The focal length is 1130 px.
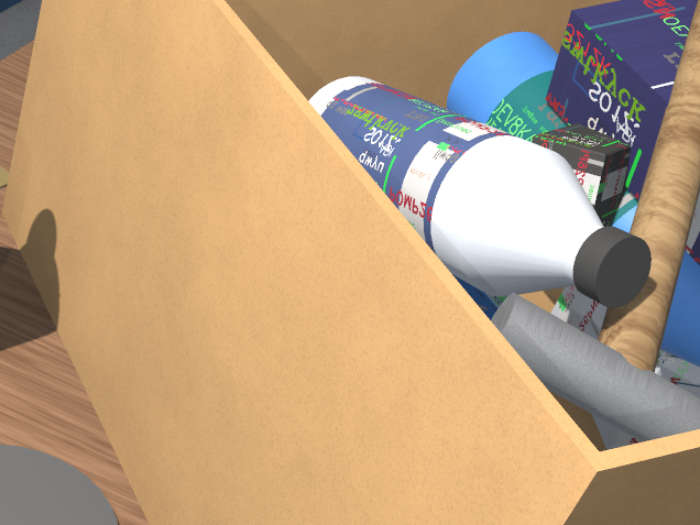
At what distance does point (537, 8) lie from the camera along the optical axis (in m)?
0.740

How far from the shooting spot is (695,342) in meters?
0.564

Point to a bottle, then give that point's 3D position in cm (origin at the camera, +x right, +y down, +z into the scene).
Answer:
(484, 196), at (5.6, -2.7, 46.7)

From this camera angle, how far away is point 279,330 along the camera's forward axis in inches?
15.80

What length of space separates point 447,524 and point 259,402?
110 mm

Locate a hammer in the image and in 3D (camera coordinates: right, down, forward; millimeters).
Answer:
(664, 222), at (135, -17, 484)

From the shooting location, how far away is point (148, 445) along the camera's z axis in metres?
0.500

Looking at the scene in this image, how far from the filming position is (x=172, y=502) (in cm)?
48.3

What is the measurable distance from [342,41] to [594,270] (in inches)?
11.63

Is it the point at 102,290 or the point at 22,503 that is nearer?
the point at 22,503

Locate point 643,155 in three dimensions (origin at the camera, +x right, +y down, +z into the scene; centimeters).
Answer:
(14.8, -5.4, 57.0)

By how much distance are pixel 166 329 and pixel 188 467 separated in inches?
2.27

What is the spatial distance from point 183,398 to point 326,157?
0.481ft

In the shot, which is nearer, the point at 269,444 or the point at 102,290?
the point at 269,444

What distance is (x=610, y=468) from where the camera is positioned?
281 millimetres

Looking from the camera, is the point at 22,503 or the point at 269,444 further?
the point at 22,503

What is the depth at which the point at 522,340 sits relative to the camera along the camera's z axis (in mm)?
430

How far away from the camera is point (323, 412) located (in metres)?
0.381

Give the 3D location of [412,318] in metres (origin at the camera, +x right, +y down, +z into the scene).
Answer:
(0.018, 0.017, 0.337)
